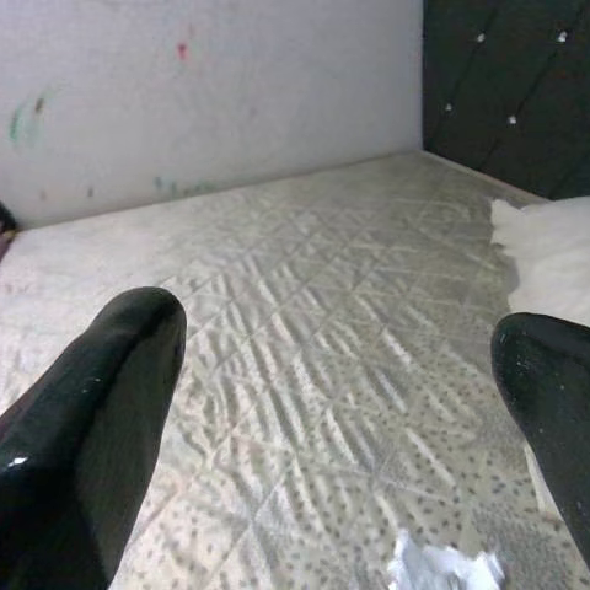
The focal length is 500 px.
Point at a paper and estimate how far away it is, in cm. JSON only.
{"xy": [444, 568], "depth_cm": 42.6}
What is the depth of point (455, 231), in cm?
104.0
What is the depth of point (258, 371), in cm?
70.4
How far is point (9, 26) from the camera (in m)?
1.11
